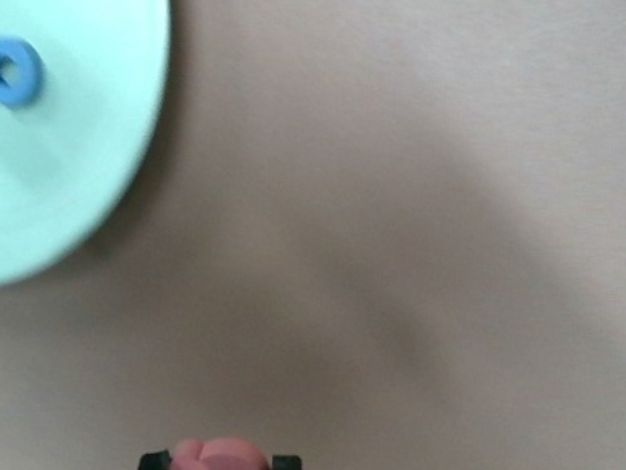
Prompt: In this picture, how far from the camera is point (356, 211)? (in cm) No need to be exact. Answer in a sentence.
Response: That's 23 centimeters.

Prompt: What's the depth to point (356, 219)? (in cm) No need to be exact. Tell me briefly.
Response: 23 centimeters, roughly.

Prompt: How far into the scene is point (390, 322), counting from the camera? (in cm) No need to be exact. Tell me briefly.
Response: Approximately 24 centimeters.

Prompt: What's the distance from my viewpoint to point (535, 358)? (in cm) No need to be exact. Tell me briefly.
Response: 23 centimeters, roughly.

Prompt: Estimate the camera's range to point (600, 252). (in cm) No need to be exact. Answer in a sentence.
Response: It's 22 centimeters away.

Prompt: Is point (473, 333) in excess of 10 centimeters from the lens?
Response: yes

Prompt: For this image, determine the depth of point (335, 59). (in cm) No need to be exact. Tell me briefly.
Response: Maybe 22 centimeters.

